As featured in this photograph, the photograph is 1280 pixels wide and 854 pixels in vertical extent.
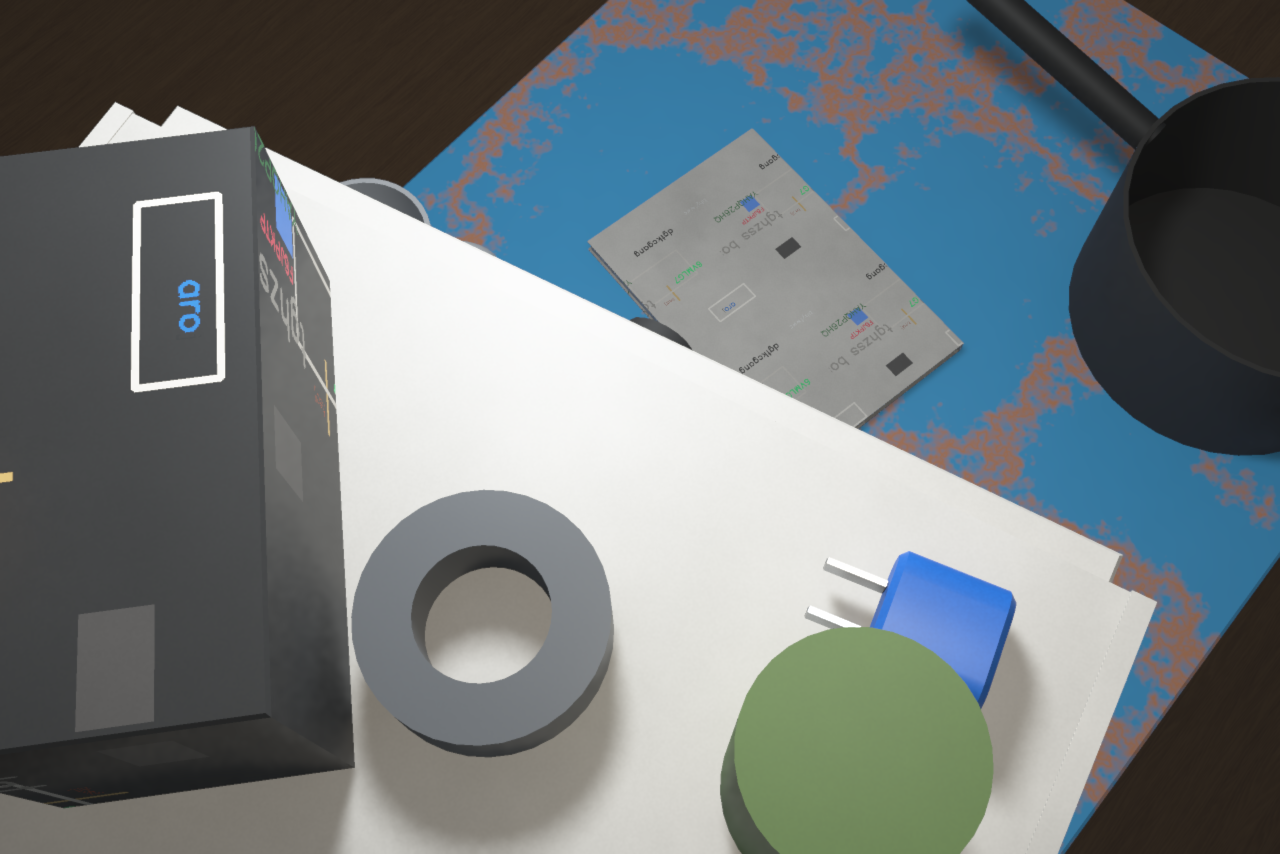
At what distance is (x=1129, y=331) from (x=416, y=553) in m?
0.576

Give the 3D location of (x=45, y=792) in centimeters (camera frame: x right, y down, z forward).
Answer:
(-12.6, 7.7, 27.4)

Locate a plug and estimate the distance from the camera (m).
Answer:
[937,614], 0.292 m

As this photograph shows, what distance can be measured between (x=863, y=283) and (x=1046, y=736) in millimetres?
564

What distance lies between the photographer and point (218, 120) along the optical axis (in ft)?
5.862

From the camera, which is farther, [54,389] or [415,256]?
[415,256]

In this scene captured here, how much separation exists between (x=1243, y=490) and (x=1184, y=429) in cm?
5.4

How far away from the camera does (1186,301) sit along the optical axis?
83.7 centimetres

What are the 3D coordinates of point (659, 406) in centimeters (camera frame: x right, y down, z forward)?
(0.5, -0.5, 33.3)

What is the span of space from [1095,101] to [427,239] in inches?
21.17

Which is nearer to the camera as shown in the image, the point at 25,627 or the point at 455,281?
the point at 25,627

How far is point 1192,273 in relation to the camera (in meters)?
0.845

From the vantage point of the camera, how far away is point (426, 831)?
0.965ft

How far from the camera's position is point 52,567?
244 millimetres

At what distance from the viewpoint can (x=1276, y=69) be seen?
70.79 inches

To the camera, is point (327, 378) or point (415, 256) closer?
point (327, 378)

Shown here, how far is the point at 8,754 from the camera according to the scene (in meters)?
0.233

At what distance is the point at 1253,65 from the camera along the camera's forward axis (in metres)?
1.801
